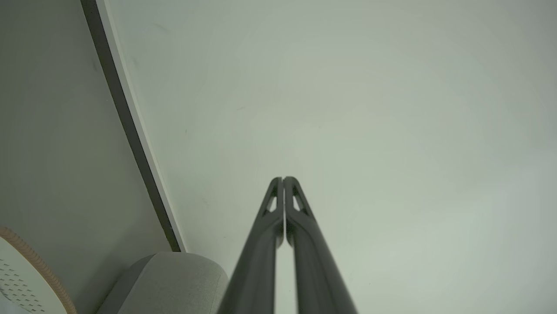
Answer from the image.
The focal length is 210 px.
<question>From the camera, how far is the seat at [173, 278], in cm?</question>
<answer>58.9cm.</answer>
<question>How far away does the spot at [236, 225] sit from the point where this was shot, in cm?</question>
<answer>85.0cm.</answer>
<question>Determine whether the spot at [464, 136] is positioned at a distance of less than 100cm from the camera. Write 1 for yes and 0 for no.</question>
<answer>1</answer>
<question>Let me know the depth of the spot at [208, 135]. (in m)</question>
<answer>0.658m.</answer>
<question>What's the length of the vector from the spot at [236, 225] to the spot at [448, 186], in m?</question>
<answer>0.785m.</answer>
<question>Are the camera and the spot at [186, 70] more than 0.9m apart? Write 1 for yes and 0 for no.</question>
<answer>0</answer>
